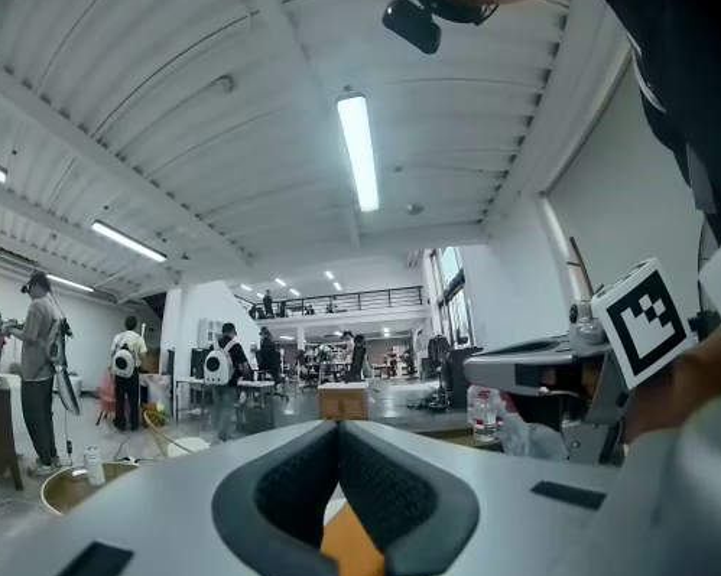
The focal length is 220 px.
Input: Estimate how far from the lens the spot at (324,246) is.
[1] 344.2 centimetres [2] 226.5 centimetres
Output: [1]
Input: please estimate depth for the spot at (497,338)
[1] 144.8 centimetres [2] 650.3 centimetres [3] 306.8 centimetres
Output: [3]
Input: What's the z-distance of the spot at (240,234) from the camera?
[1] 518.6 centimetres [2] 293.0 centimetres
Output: [2]
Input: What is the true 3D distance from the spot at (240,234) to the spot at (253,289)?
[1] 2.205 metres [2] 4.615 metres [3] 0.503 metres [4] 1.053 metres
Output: [1]
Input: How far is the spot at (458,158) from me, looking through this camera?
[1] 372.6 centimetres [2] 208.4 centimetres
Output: [2]
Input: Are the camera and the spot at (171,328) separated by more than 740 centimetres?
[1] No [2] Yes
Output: [1]
